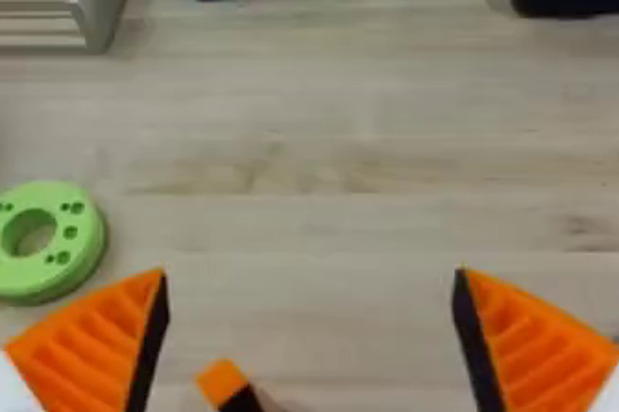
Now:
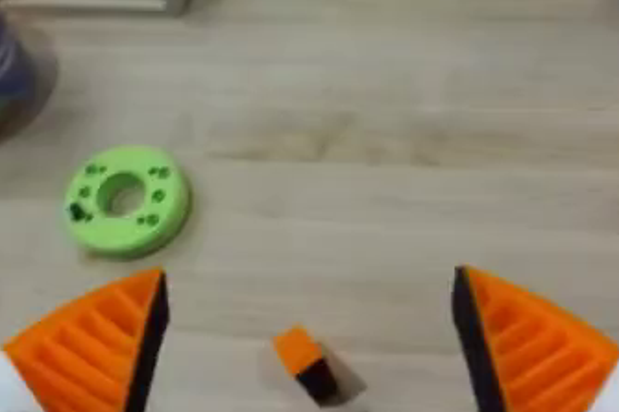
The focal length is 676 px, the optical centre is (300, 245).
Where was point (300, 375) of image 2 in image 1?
[226, 408]
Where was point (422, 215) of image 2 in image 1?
[357, 242]
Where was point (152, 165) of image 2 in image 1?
[64, 201]
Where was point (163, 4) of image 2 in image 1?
[83, 42]
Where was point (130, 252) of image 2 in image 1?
[38, 294]
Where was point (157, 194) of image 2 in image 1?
[70, 231]
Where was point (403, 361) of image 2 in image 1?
[343, 397]
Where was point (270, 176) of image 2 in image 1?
[195, 209]
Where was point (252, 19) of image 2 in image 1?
[175, 55]
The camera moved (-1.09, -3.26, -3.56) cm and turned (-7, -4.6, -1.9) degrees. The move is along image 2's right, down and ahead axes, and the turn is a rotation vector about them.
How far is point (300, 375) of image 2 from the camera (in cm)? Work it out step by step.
Same point in image 1: (226, 408)
Lens distortion: small
Corrected for the turn = (226, 408) rotated by (7, 4.6, 1.9) degrees = (278, 320)
Shift in y = 320 − 375 = -55 px
Pixels from centre = 320 − 245 = 75 px
Depth = (focal length × move down − pixels from centre × move ahead) / shift = (676 × (-3.26) − 75 × (-3.56)) / (-55) = (-2203.76 − (-267)) / (-55) = -1936.76 / (-55) = 35.2 cm
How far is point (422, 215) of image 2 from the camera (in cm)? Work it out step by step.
Same point in image 1: (357, 242)
Lens distortion: small
Corrected for the turn = (357, 242) rotated by (7, 4.6, 1.9) degrees = (414, 161)
Shift in y = 161 − 215 = -54 px
Pixels from centre = 161 − 245 = -84 px
Depth = (focal length × move down − pixels from centre × move ahead) / shift = (676 × (-3.26) − (-84) × (-3.56)) / (-54) = (-2203.76 − 299.04) / (-54) = -2502.8 / (-54) = 46.3 cm
